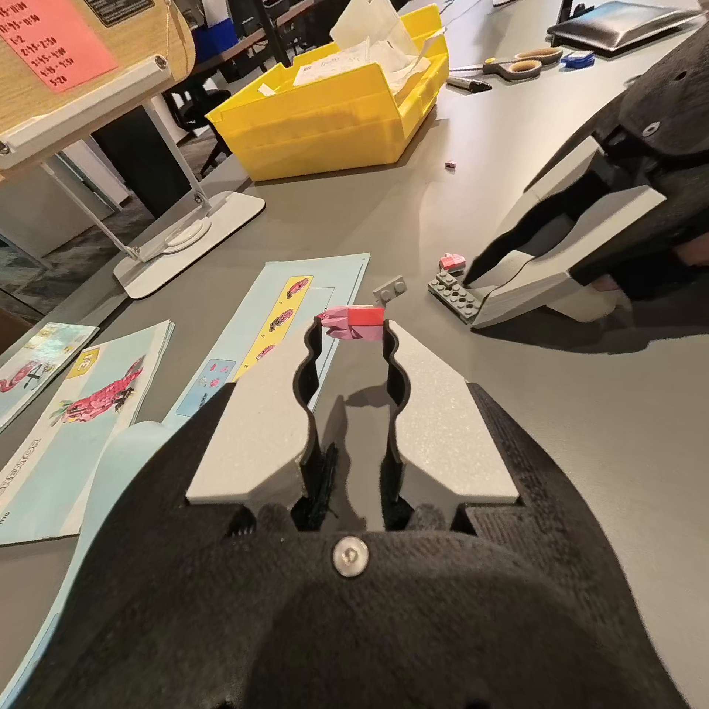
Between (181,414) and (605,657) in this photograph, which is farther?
(181,414)

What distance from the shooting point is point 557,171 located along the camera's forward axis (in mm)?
173

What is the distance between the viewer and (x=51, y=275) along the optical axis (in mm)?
2786

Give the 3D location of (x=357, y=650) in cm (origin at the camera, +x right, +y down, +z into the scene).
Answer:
(0.0, 4.0, 4.1)

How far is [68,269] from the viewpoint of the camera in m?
2.733

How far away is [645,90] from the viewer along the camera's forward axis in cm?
14.0

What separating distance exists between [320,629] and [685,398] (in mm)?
195

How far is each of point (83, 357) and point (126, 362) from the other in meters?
0.078

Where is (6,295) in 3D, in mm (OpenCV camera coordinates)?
(-3213, -540, 2743)

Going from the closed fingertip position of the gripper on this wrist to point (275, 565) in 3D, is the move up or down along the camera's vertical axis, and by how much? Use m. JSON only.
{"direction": "down", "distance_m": 0.050}

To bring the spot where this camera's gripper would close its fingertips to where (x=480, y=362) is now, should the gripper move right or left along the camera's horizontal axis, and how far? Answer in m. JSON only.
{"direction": "right", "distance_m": 0.079}

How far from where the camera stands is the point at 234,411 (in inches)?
3.30

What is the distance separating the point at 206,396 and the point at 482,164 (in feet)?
1.185

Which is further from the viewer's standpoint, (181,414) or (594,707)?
(181,414)

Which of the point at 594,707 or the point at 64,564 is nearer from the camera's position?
the point at 594,707

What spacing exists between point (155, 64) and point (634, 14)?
25.91 inches

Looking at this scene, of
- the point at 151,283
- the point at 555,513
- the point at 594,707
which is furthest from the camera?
the point at 151,283

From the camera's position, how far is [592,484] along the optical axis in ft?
0.447

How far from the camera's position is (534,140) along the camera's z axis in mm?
320

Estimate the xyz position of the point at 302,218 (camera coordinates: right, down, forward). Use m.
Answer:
(-0.066, -0.172, 0.377)

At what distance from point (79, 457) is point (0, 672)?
12.4 cm

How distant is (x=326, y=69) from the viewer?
39.2cm

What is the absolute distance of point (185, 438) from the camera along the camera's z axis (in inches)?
2.97

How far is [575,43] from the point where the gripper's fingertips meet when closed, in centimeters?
66.9

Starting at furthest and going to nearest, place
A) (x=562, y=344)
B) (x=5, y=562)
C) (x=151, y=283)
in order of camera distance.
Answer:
(x=151, y=283) → (x=5, y=562) → (x=562, y=344)

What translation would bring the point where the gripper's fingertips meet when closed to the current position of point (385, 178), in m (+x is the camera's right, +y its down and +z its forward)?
(0.039, -0.204, 0.218)

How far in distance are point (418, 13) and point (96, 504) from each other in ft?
2.132
